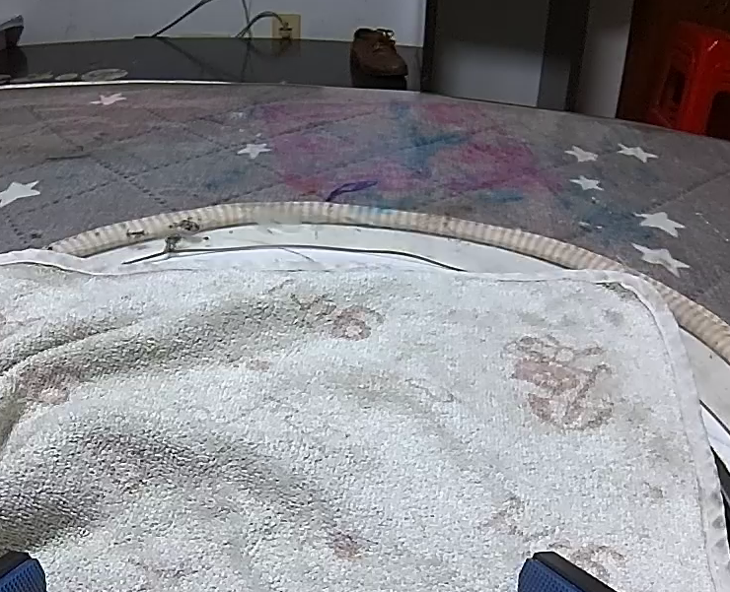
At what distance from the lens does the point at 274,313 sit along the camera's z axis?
0.23m

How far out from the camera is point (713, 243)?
11.99 inches

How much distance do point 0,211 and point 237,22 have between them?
75.01 inches

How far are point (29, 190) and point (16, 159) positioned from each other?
0.04 meters

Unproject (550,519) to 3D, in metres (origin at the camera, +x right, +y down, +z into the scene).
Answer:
(0.046, 0.052, 0.168)

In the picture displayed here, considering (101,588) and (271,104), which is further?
(271,104)

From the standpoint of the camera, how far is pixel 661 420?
202 millimetres

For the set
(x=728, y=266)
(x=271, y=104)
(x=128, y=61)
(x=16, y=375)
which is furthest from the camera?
(x=128, y=61)

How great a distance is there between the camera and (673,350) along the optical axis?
0.23m

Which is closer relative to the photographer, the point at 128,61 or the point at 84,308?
the point at 84,308

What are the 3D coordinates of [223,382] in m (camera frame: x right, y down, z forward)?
(-0.039, 0.024, 0.201)

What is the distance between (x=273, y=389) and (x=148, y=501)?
0.173 feet

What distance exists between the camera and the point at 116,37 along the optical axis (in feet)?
6.68

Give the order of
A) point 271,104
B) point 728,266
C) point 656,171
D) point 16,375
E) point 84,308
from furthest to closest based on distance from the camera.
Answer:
point 271,104 > point 656,171 > point 728,266 > point 84,308 > point 16,375

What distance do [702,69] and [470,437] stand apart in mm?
1873

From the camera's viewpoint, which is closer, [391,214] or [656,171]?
[391,214]

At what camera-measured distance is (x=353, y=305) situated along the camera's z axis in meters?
0.24

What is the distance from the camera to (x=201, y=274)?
24.5cm

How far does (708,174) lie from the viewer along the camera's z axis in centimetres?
38.1

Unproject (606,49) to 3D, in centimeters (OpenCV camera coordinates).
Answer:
(68.9, -70.8, 194.2)

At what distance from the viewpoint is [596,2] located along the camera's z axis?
185.4 cm

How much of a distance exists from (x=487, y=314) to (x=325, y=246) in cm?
6.7

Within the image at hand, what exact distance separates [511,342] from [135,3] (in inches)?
81.88
